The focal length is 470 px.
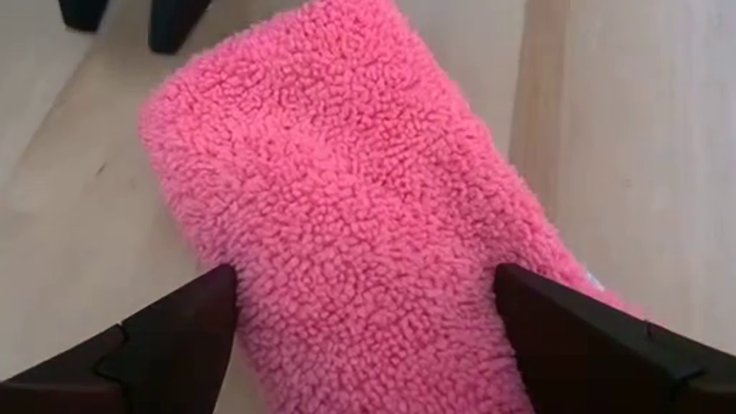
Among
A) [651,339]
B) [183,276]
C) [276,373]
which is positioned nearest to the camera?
[651,339]

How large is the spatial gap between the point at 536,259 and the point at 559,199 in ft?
0.125

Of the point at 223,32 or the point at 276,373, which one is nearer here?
the point at 276,373

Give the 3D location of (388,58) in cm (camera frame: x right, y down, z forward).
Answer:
(0.5, -3.8, 11.9)

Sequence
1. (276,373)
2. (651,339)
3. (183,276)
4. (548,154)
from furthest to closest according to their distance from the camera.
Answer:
(548,154), (183,276), (276,373), (651,339)

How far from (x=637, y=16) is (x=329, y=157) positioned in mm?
129

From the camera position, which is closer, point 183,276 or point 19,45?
point 183,276

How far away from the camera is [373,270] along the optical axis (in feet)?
0.328

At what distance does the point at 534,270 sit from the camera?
10.6 centimetres

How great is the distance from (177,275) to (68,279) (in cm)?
2.8

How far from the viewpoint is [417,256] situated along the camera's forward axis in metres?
0.102

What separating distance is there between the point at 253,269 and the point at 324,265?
0.016m

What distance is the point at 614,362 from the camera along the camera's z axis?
0.074 m

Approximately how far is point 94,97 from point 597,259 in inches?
6.05

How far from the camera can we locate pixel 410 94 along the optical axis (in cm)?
11.6

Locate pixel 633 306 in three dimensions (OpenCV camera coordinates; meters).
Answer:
(0.066, 0.025, 0.122)

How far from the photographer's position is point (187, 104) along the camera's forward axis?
115 millimetres

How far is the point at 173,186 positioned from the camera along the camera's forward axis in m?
0.110

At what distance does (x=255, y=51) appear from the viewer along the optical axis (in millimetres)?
118

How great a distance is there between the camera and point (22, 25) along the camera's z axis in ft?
0.481

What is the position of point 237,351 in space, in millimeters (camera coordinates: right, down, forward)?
(-31, 34, 108)

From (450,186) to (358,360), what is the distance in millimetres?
44

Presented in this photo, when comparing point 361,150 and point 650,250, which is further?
point 650,250
